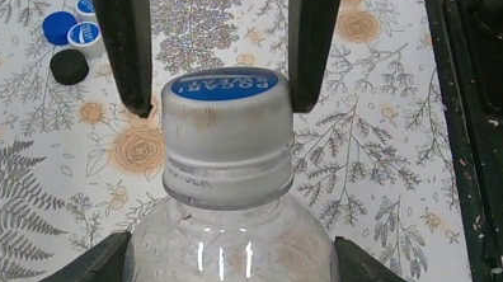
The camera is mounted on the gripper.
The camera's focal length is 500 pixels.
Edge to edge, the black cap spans 0.029 m.
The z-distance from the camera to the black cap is 0.408 m.
